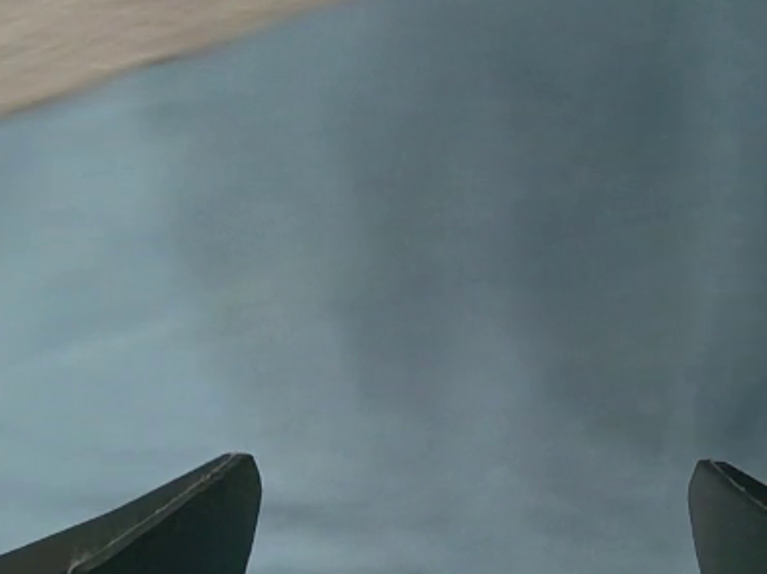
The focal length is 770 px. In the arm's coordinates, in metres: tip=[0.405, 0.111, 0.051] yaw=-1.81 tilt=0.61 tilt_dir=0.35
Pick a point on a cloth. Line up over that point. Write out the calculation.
Cloth: at (512, 236)
Where the gripper would land: (529, 403)
Gap right in the picture ≈ -0.005 m
Gap up in the picture ≈ 0.039 m
Picture right, in the arm's axes = (cos(yaw), sin(yaw)) = (cos(-1.81), sin(-1.81)) = (-0.237, -0.972)
Picture up, in the arm's axes = (-sin(yaw), cos(yaw)) = (0.972, -0.237)
Move = gap right · picture right + gap up · picture up = -0.005 · (-0.237, -0.972) + 0.039 · (0.972, -0.237) = (0.039, -0.004) m
Goal = tip + move = (0.405, 0.111) + (0.039, -0.004) = (0.444, 0.107) m
Distance to move = √(0.039² + (-0.004)²) = 0.039 m
Lined up to begin with (within 0.02 m)? 0.039 ≥ 0.02, so no
